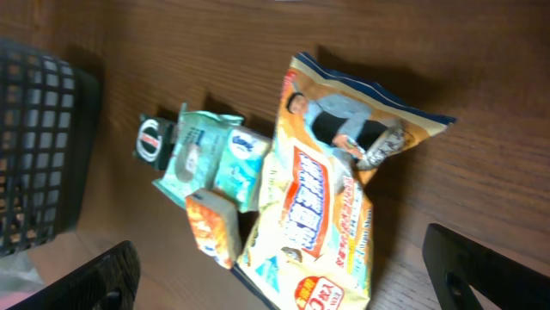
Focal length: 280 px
From the lens, pixel [307, 274] is about 0.22 meters away.
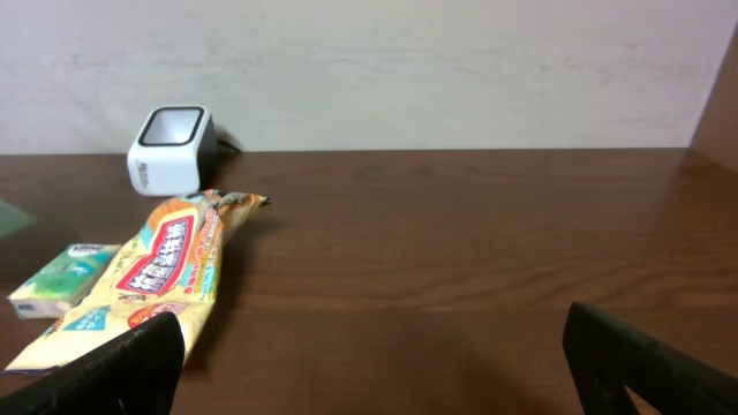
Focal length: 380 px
From the lens, pixel [347, 254] is about 0.38 meters away.
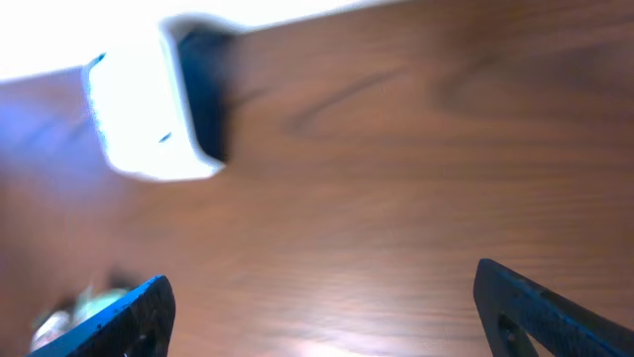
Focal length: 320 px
From the lens, pixel [180, 263] is about 0.34 meters away.
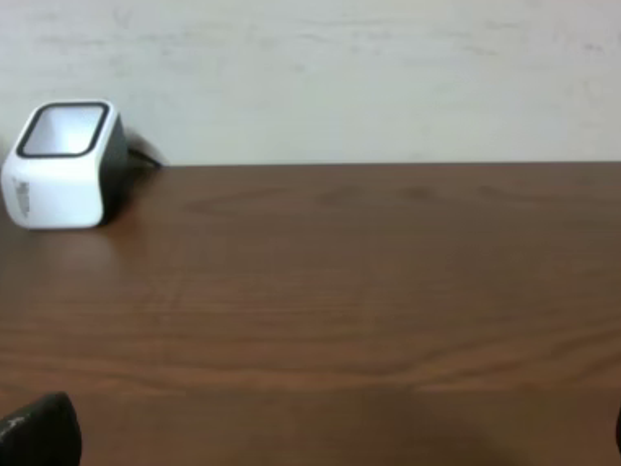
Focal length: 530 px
From the lens, pixel [486, 26] is about 0.53 meters away.
